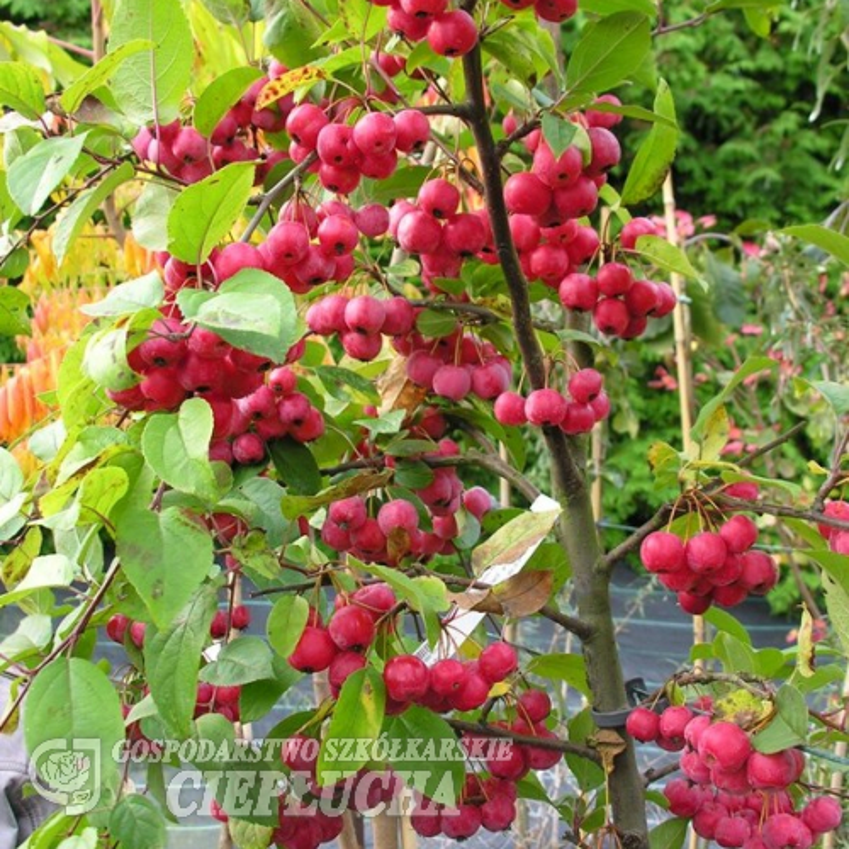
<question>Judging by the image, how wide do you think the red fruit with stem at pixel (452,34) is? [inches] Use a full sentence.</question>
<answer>Width-wise, the red fruit with stem at pixel (452,34) comes in at 0.7 in.</answer>
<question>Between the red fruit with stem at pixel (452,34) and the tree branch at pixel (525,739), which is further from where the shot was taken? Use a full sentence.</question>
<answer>Ranking the tree branch at pixel (525,739) and the red fruit with stem at pixel (452,34) by depth, the farther comes out as the tree branch.</answer>
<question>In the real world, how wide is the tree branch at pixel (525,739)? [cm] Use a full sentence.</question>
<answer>For the tree branch at pixel (525,739), the width is 0.4 cm.</answer>
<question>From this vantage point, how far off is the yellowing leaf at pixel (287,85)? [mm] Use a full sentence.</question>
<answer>The distance between the lens and the yellowing leaf at pixel (287,85) is 724 mm.</answer>
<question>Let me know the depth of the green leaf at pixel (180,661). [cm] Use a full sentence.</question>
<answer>Relative to the camera, the green leaf at pixel (180,661) sits at a depth of 66.5 cm.</answer>
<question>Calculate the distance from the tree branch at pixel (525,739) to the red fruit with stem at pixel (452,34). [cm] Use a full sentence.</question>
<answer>The red fruit with stem at pixel (452,34) lies at a distance from the tree branch at pixel (525,739) of about 33.0 cm.</answer>
